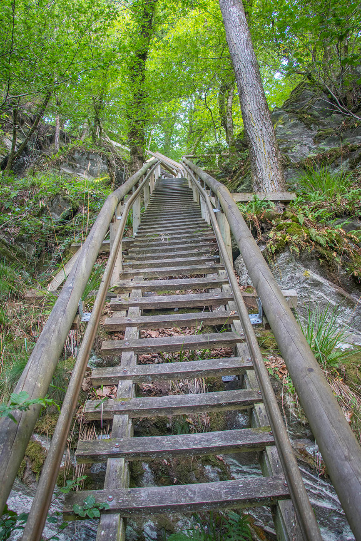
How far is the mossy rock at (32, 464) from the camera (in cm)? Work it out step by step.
Edge pixels: (39, 442), (25, 483)
Actual size ~ 30.5 cm
Size in pixels = sqrt((39 - 25)**2 + (483 - 442)**2) = 43 px
Focal length ~ 290 px
Depth = focal length * actual size / size in pixels = 290 * 30.5 / 43 = 205.7 cm
